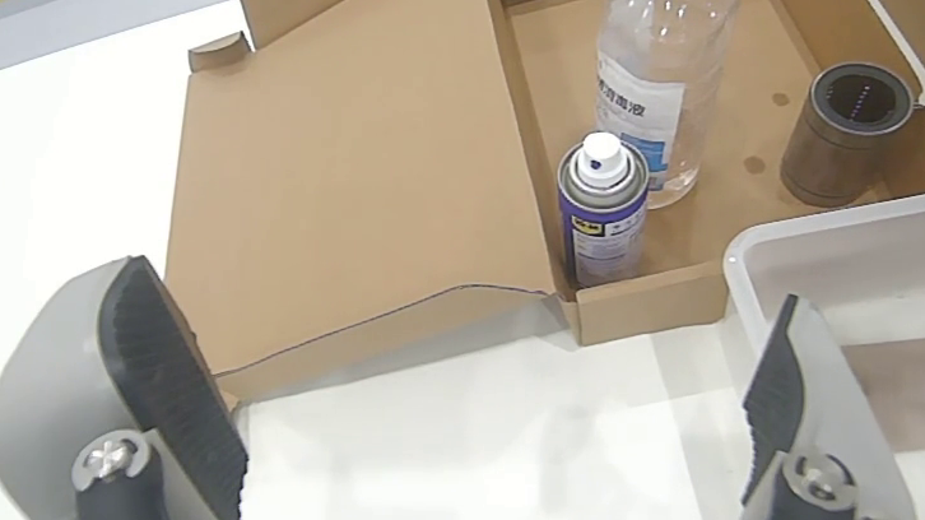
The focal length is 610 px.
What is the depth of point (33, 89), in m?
0.57
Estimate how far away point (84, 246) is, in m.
0.47
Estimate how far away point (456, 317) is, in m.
0.30
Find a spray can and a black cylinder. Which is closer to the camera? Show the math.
Spray can: pixel (600, 176), depth ≈ 28.2 cm
Black cylinder: pixel (855, 106), depth ≈ 33.4 cm
Depths: 28.2 < 33.4
Closer to the camera: spray can
